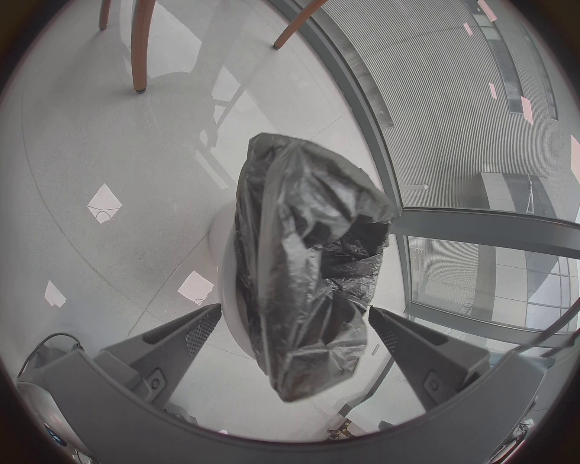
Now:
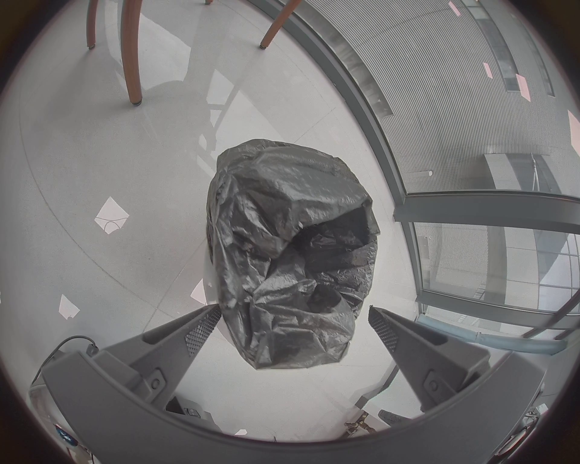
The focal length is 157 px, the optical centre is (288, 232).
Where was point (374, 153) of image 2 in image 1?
[374, 164]
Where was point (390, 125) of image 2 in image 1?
[390, 137]
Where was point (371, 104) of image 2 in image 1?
[376, 114]
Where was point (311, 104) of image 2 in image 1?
[317, 109]
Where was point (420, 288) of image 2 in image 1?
[409, 300]
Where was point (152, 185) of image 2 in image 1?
[148, 180]
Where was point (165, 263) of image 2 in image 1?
[156, 263]
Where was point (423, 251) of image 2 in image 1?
[414, 263]
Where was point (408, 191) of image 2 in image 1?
[405, 205]
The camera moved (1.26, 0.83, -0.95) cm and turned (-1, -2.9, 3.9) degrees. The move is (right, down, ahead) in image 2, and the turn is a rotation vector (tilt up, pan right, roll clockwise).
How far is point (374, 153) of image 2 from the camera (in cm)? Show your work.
Same point in image 1: (374, 164)
Lens distortion: too large to triangulate
Depth ≈ 65.1 cm
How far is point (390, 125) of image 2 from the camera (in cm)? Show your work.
Same point in image 1: (390, 137)
Lens distortion: too large to triangulate
Depth ≈ 55.4 cm
